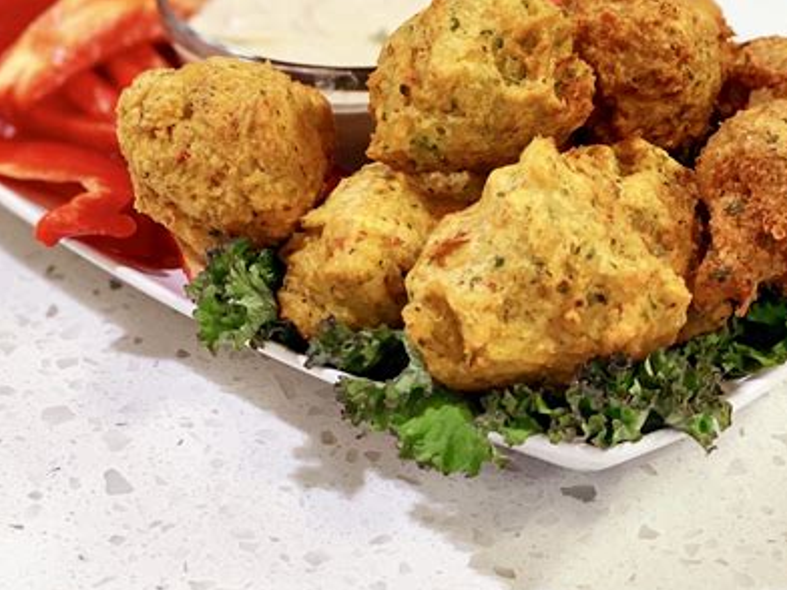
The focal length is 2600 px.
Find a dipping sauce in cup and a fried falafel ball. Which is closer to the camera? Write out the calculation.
Dipping sauce in cup: pixel (316, 1), depth ~ 55.3 cm
Fried falafel ball: pixel (557, 267), depth ~ 43.5 cm
Comparison: 43.5 < 55.3
Answer: fried falafel ball
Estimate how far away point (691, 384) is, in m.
0.442
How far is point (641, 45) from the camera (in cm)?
46.7
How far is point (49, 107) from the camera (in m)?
0.535
